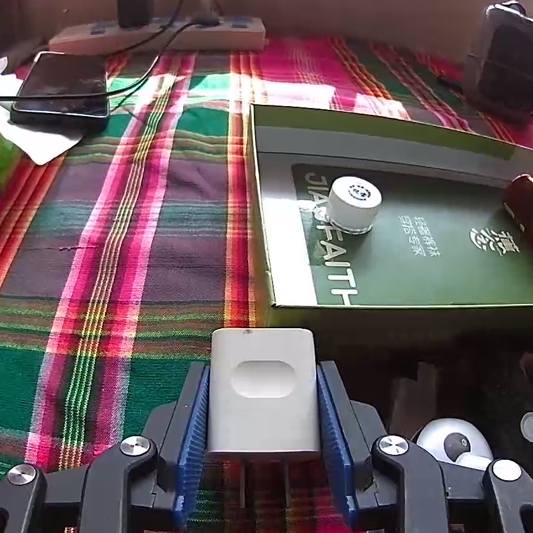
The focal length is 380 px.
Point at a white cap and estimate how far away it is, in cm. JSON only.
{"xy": [353, 204], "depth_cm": 18.5}
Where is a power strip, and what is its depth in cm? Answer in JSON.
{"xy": [229, 37], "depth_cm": 37.1}
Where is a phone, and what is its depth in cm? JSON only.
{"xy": [62, 87], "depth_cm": 25.2}
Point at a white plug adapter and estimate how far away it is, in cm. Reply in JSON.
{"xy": [264, 393], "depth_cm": 10.7}
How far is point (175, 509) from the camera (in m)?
0.06
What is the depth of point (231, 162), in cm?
23.2
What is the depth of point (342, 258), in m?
0.19
